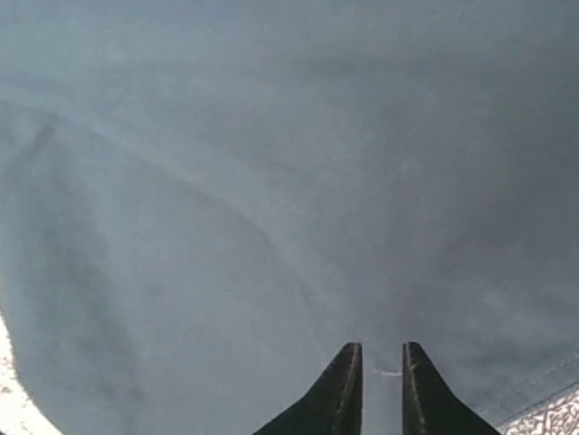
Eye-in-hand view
- At what distance from the camera does the blue cloth at <352, 60> appear? (Unit: centimetres) Tell me briefly.
- Its depth is about 16.2 centimetres.
- When you look at this photo, can you tell me which of the two, the point at <170, 217> or the point at <451, 313>, is positioned farther away from the camera that took it? Tell me briefly.
- The point at <170, 217>.
- Depth of the point at <425, 60> from the viewer? (Unit: centimetres) Tell me briefly.
- Looks like 15.3 centimetres.
